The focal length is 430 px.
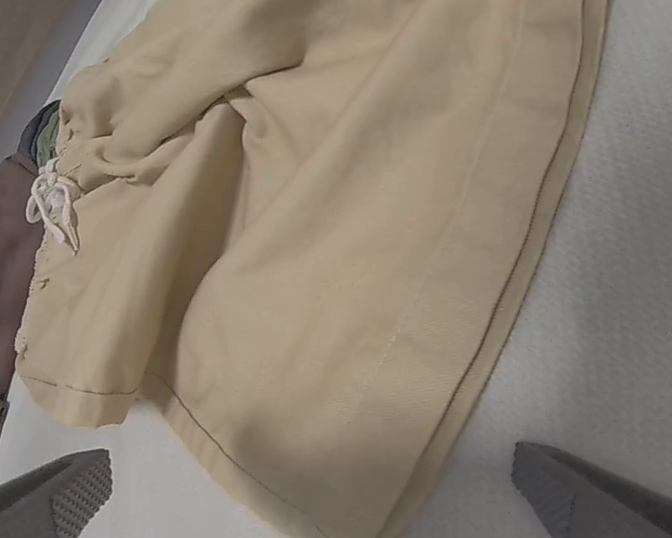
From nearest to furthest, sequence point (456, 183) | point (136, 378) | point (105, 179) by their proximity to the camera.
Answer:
1. point (456, 183)
2. point (136, 378)
3. point (105, 179)

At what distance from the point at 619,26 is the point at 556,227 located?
2.31 inches

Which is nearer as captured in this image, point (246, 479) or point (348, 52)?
point (246, 479)

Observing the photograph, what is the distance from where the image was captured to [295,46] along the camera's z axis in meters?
0.158

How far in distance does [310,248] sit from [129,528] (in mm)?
147

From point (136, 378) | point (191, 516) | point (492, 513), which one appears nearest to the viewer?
point (492, 513)

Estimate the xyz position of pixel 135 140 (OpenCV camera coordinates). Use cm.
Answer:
(-11.3, -7.2, 22.3)

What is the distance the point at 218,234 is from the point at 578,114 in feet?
0.439

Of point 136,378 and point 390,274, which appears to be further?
point 136,378

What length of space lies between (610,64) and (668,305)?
6.2cm

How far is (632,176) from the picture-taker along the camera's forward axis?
3.31 inches

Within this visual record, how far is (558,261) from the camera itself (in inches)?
3.58

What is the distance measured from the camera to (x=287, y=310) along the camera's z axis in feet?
0.443

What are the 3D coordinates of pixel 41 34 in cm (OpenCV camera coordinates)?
(-76.0, -60.0, 88.1)

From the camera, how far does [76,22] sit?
96.2cm

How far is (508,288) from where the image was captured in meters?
0.097

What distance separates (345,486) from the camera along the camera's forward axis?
0.335ft

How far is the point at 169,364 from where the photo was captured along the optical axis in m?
0.167

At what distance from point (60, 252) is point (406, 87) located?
12.47 inches

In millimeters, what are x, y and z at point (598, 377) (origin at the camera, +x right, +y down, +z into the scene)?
(52, 22, 78)

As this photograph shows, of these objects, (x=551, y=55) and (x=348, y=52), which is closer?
(x=551, y=55)

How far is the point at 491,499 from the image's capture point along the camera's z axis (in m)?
0.084
